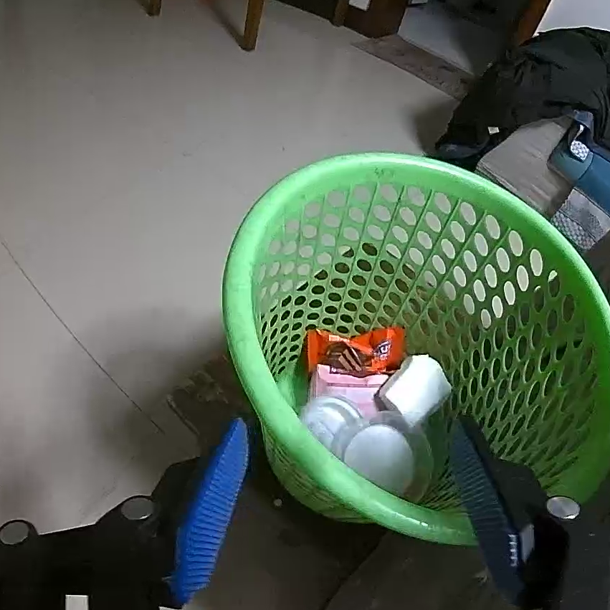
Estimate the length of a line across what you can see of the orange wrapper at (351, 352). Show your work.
Real size ≈ 9.9 cm
Edge pixels: (306, 354), (403, 351)
Size in pixels = √((403 - 306)² + (354 - 351)²) = 97 px
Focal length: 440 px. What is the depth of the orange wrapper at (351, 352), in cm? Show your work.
Distance from the camera = focal length × real size / size in pixels = 440 × 9.9 / 97 = 44.9 cm
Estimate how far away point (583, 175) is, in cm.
114.4
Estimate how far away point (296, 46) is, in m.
1.81
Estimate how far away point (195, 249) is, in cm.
102.7
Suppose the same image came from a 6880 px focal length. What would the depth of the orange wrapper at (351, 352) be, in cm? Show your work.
Distance from the camera = focal length × real size / size in pixels = 6880 × 9.9 / 97 = 702.2 cm
